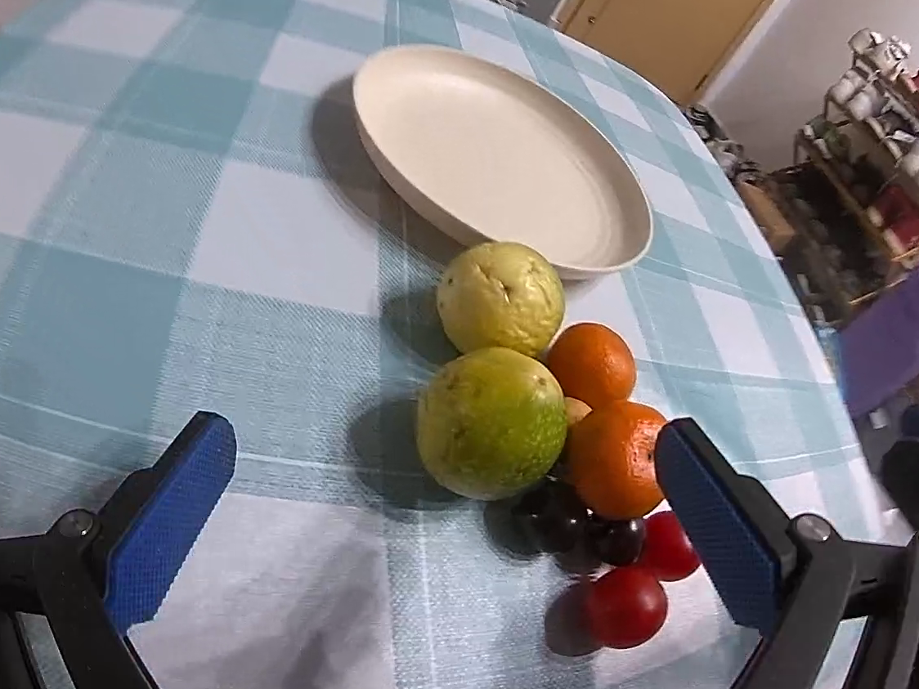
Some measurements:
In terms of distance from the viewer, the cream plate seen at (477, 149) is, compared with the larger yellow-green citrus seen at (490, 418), farther.
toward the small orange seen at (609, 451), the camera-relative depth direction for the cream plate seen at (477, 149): closer
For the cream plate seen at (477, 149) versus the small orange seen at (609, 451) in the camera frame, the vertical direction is up.
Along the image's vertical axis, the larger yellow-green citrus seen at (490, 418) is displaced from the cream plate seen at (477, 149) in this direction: down.
